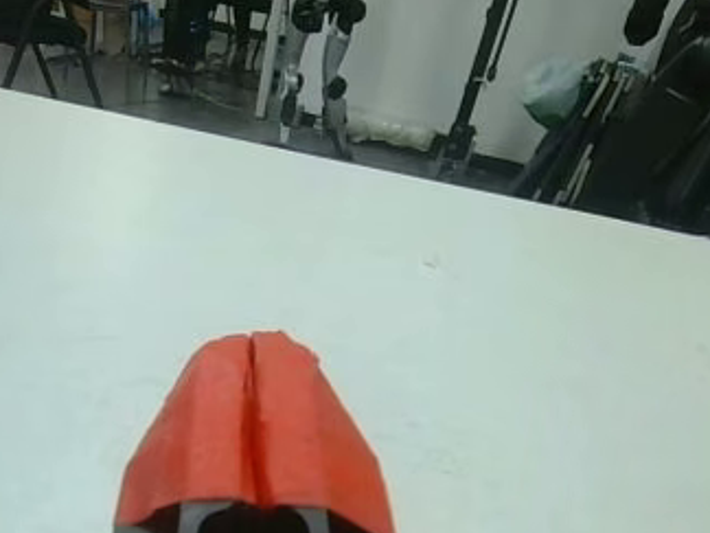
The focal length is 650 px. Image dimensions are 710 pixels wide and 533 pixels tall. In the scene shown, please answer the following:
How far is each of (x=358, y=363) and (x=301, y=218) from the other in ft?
0.601

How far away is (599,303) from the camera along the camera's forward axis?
1.465 feet

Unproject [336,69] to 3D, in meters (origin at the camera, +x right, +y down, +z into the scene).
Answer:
(-0.098, -0.832, 3.100)

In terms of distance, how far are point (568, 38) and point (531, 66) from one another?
0.175 meters

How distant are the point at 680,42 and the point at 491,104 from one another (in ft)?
5.133

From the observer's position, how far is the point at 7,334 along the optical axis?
26.8 centimetres

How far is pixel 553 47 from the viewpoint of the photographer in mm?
3333

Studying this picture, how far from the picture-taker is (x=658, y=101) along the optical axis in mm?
1924

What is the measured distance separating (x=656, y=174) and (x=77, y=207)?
6.175 feet

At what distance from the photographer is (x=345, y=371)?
0.305 meters

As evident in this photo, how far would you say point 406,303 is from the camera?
0.386 meters

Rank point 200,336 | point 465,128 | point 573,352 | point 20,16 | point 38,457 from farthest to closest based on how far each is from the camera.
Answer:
point 465,128, point 20,16, point 573,352, point 200,336, point 38,457

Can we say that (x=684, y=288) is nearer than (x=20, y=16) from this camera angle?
Yes

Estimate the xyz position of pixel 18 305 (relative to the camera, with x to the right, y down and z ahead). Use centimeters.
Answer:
(-15.7, 1.6, 29.0)

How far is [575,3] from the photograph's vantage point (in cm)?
327.2

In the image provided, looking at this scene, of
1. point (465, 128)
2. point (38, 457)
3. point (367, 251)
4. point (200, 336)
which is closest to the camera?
point (38, 457)

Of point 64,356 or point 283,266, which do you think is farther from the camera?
point 283,266

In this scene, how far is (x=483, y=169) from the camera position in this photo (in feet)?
11.308

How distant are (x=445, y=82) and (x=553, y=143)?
775mm

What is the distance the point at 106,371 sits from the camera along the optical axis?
260 mm

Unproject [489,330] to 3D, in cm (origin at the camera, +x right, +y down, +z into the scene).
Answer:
(7.3, 3.6, 37.8)

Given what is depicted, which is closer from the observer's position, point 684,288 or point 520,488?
point 520,488

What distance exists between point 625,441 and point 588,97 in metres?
2.696
